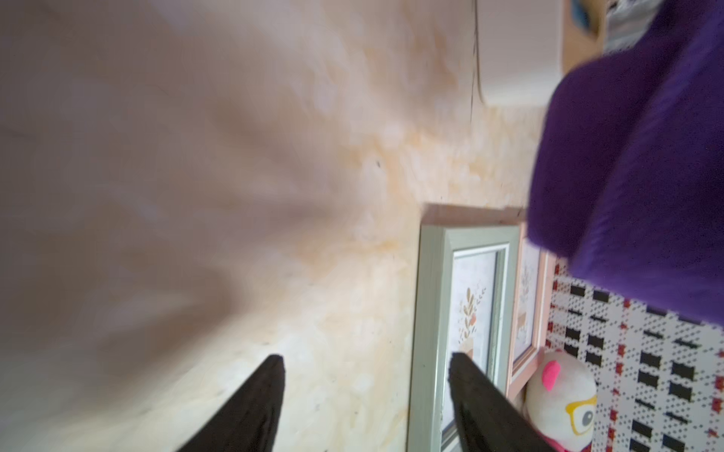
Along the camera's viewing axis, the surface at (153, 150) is 3.3 inches out.
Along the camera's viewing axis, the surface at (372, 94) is 5.6 inches out.
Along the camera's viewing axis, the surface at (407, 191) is 6.7 inches out.
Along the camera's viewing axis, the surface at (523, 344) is 14.5 inches out.
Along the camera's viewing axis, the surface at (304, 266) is 4.9 inches out.
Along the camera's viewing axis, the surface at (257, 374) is 3.1 inches out.
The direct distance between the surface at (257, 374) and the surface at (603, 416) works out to 25.6 inches.
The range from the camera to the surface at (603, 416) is 17.6 inches.
